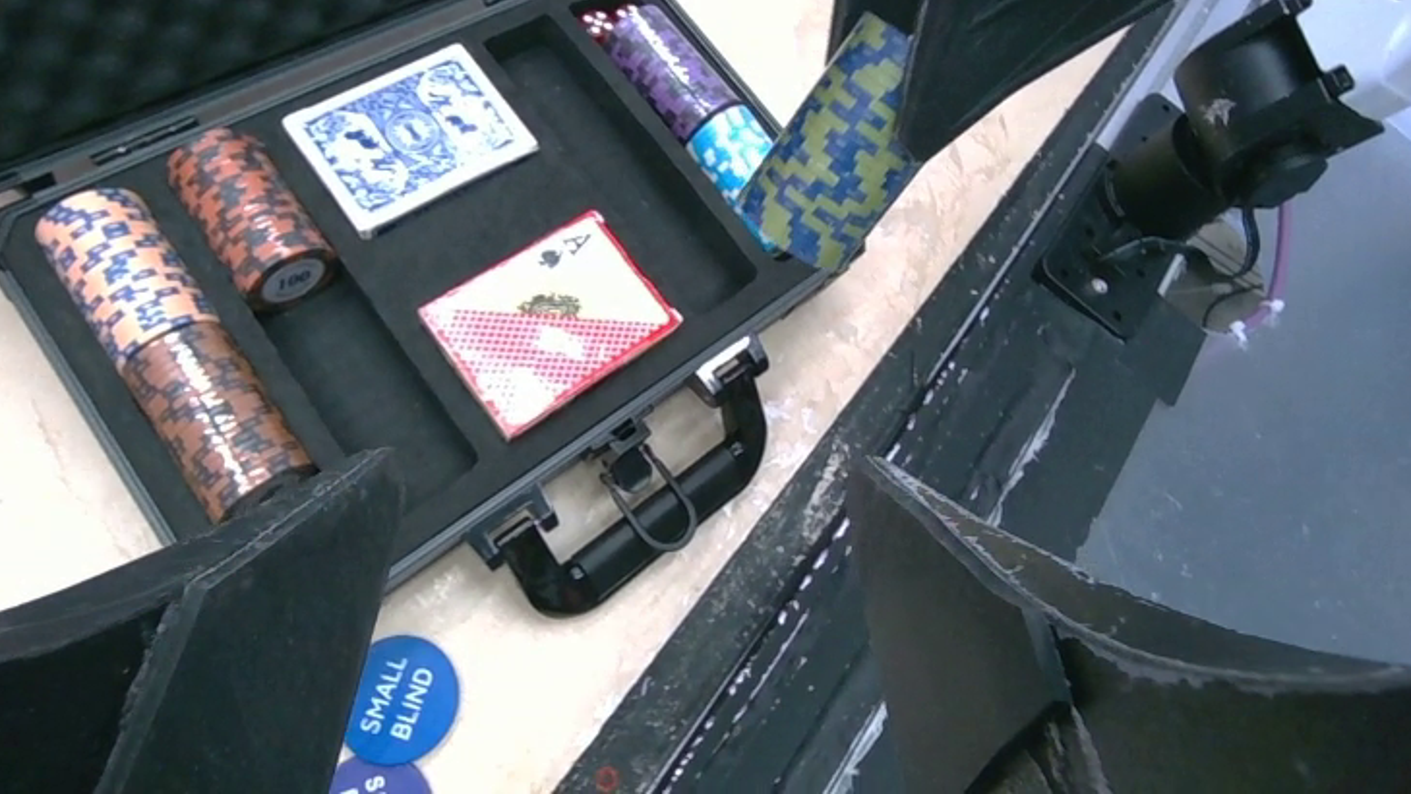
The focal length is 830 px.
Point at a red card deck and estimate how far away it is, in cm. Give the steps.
Position in the image: (560, 314)
Edges: (462, 376), (634, 263)
Apparent size = √((634 − 462)² + (376 − 263)²) = 206 px
Physical size ≈ 9.0 cm
Depth = focal length × physical size ÷ apparent size = 830 × 9.0 ÷ 206 = 36.3 cm
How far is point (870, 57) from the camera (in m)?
0.222
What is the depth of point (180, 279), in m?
0.319
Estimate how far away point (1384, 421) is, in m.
0.526
